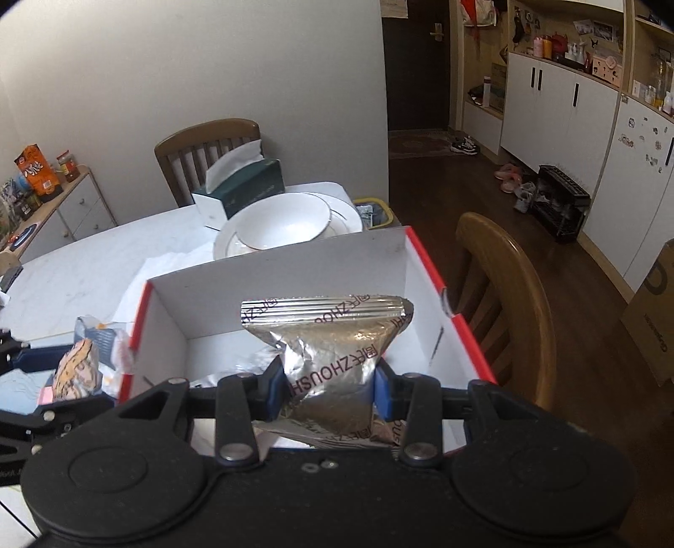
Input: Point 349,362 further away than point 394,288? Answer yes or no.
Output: no
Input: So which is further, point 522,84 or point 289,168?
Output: point 522,84
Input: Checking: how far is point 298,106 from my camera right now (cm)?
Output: 104.7 cm
